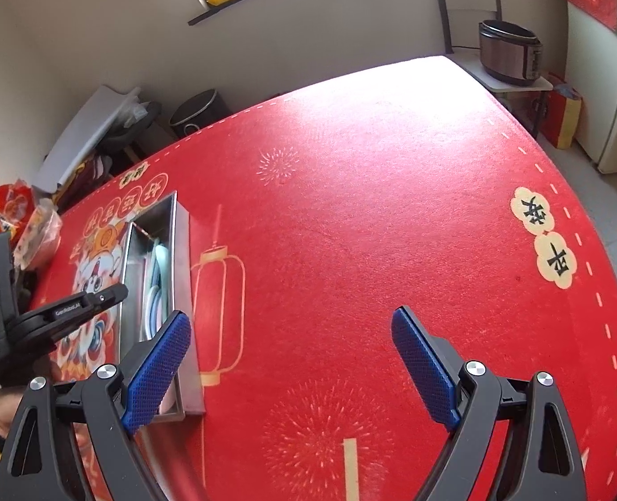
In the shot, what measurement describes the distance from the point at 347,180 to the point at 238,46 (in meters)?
1.00

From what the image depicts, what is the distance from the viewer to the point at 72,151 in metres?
0.74

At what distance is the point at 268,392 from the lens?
0.21m

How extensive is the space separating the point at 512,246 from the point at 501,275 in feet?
0.10

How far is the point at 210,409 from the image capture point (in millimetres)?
212

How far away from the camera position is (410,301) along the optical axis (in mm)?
212

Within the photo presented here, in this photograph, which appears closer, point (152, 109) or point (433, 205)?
point (433, 205)

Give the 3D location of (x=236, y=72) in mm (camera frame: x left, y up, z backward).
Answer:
(298, 766, -981)

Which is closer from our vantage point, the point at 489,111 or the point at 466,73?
the point at 489,111

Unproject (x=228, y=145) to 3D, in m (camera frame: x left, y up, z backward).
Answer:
(0.130, 0.173, -0.419)

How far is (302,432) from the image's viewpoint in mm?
183

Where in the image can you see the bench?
(382, 212)

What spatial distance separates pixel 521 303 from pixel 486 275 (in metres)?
0.04

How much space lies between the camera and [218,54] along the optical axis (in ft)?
2.93

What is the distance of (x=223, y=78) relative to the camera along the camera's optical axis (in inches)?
39.00

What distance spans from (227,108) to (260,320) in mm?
1099

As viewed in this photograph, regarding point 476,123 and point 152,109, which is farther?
point 152,109

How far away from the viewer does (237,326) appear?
25.0 centimetres
